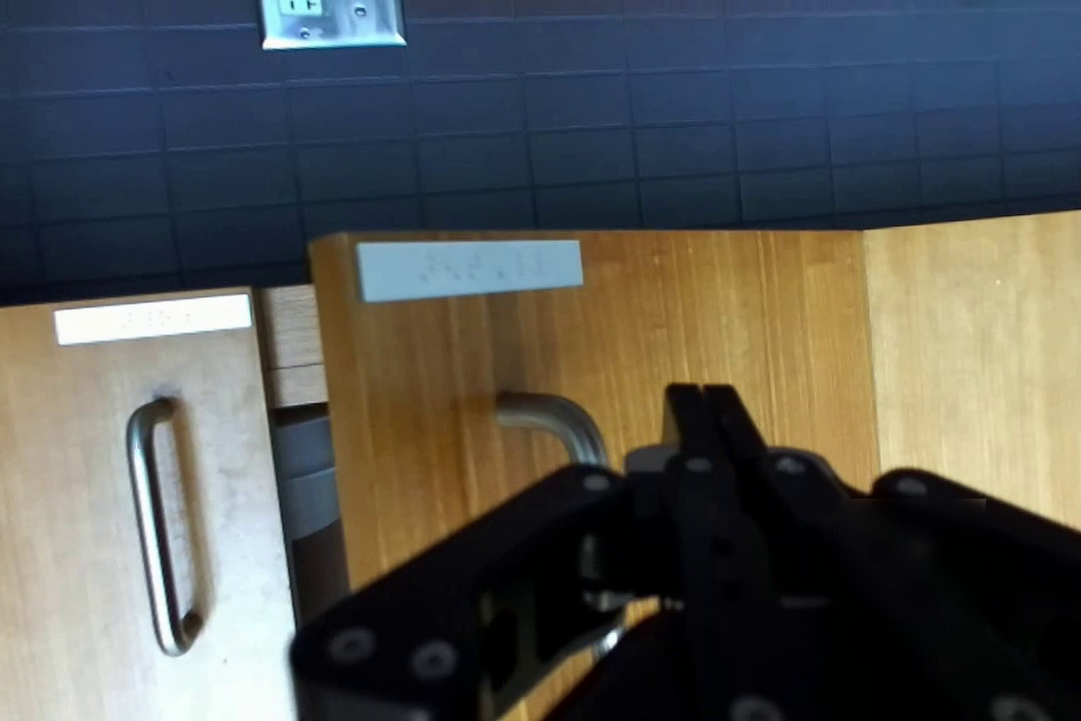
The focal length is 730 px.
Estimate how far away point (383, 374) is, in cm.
17.6
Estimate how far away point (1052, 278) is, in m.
0.413
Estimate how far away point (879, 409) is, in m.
0.393
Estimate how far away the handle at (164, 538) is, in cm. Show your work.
Physical size: about 10.2 cm
Edges: (146, 404), (180, 655)
Size in pixels = sqrt((180 - 146)^2 + (655 - 404)^2) = 253 px
Depth = focal length * physical size / size in pixels = 730 * 10.2 / 253 = 29.4 cm
